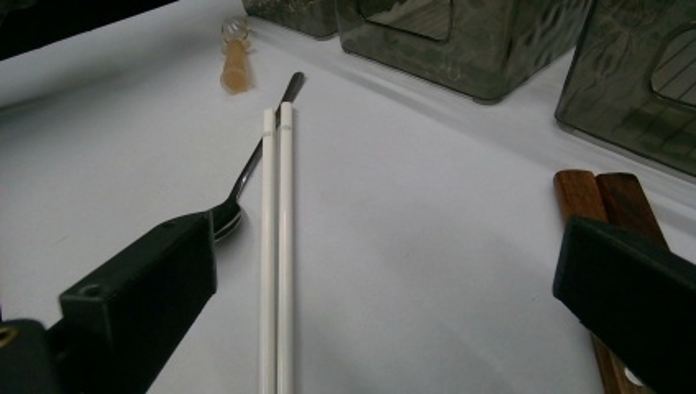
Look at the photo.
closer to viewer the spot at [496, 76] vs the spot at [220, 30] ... The spot at [496, 76]
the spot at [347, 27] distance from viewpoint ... 27.7 cm
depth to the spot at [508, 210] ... 16.1 cm
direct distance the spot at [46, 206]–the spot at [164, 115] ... 9.9 cm
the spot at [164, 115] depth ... 27.4 cm
